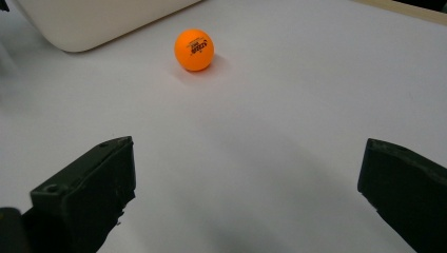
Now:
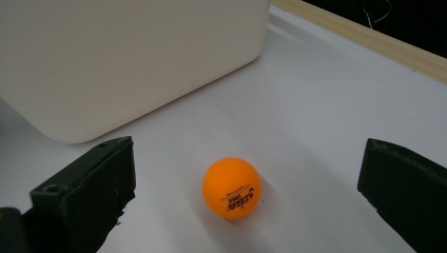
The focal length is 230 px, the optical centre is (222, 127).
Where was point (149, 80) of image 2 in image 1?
out of view
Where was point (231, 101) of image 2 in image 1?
[192, 21]
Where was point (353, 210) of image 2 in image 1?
[277, 61]
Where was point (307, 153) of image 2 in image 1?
[248, 40]
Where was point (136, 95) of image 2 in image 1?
[119, 11]
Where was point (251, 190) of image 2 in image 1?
[204, 41]
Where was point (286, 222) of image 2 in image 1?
[233, 71]
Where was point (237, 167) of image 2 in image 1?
[194, 30]
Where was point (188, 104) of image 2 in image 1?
[159, 26]
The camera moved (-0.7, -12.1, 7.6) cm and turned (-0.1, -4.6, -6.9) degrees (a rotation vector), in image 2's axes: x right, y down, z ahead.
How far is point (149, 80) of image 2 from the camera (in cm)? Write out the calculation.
In image 1: out of view, so can't triangulate
Depth by eye ≈ 19.5 cm
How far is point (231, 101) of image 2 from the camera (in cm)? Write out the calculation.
In image 1: (192, 21)
Lens distortion: small
With the camera's turn undone = (192, 21) rotated by (0.1, 4.6, 6.9) degrees = (223, 19)
Parallax in y = 19 - 101 = -82 px
Pixels from centre = 19 - 127 = -108 px
Depth = (focal length × move down - pixels from centre × move ahead) / parallax = (230 × (-12.1) - (-108) × 7.6) / (-82) = (-2783 - (-820.8)) / (-82) = -1962.2 / (-82) = 23.9 cm
